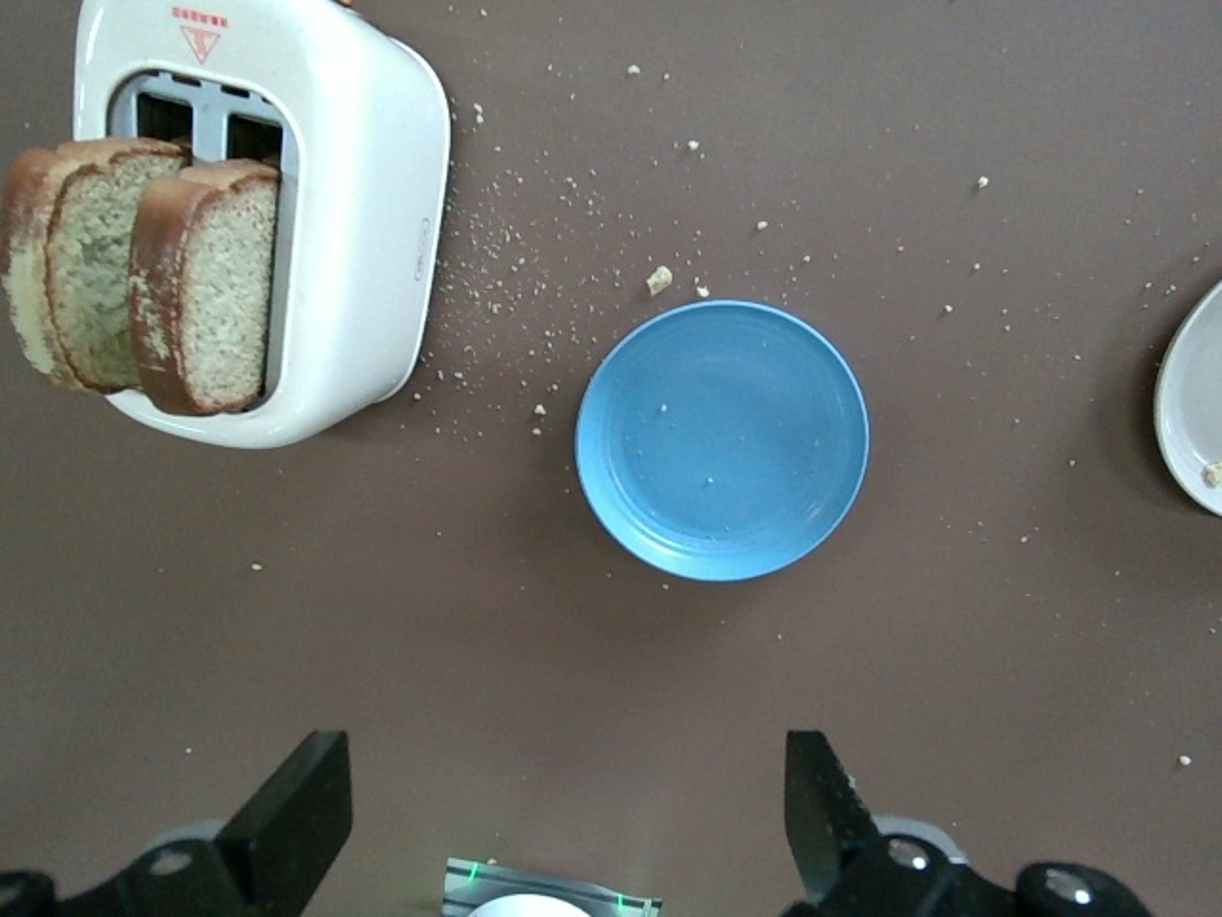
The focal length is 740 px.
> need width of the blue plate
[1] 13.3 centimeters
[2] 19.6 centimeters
2
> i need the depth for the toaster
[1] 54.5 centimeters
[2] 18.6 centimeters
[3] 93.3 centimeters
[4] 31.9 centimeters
4
